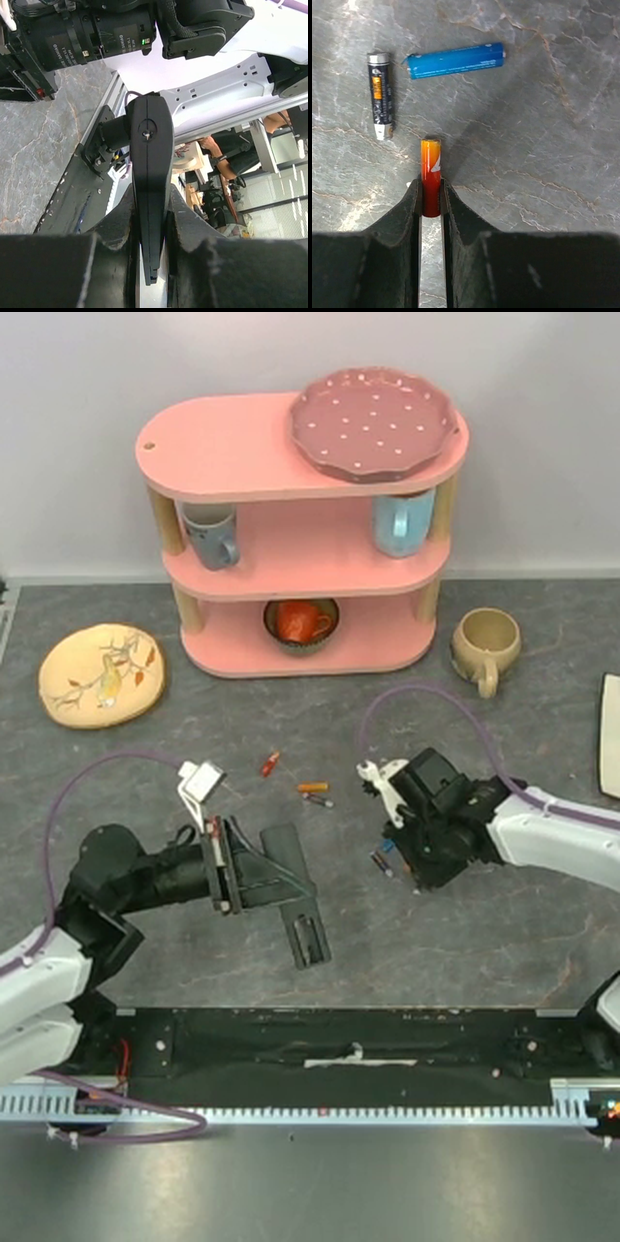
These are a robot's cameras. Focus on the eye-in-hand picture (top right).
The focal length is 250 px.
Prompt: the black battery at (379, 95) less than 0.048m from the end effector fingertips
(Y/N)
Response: N

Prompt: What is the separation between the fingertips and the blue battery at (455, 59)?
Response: approx 7.3cm

